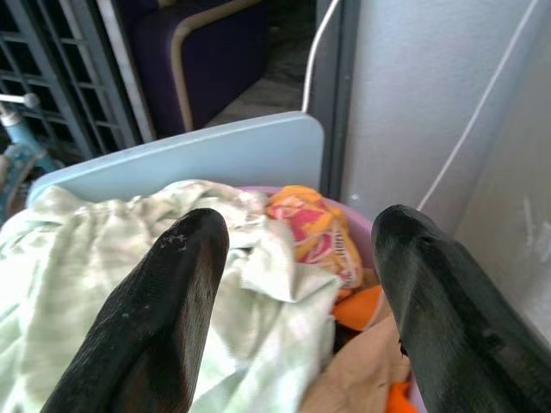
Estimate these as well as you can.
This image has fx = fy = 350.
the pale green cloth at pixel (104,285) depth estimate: 294 millimetres
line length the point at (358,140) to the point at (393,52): 226 millimetres
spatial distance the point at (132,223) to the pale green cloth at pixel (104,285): 82 millimetres
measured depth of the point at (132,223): 360 millimetres
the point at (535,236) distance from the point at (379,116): 447 millimetres
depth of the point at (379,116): 859 millimetres
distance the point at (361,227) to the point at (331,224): 68 millimetres
